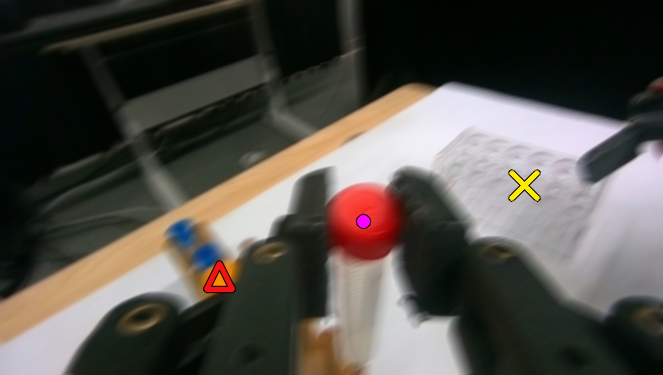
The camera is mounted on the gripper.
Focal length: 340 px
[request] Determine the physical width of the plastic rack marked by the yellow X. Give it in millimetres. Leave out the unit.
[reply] 98
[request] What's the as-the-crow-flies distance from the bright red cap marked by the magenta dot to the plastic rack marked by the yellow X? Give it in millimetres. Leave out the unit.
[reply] 305
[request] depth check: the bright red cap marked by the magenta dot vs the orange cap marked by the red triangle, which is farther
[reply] orange cap
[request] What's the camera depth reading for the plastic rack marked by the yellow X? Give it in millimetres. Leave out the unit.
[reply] 333
